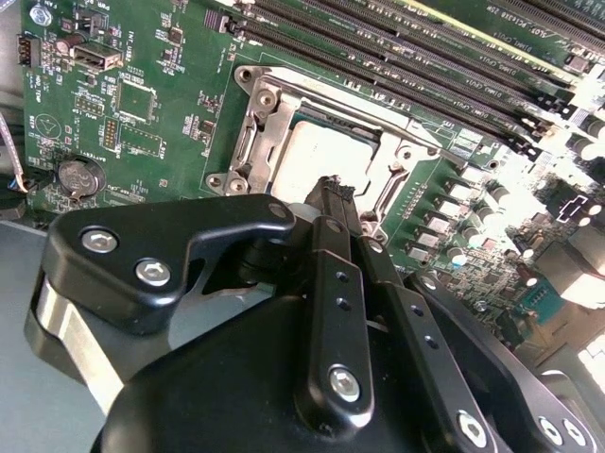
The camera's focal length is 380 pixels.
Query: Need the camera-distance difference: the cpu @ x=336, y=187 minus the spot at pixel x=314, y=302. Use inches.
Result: 3.0 in
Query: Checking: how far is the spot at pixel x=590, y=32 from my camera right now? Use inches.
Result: 5.7 in
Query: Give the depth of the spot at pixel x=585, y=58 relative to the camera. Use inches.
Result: 6.1 in
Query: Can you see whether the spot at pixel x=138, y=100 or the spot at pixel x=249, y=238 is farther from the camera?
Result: the spot at pixel x=138, y=100
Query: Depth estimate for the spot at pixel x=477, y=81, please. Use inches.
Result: 6.3 in
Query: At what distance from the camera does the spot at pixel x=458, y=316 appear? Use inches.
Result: 4.3 in
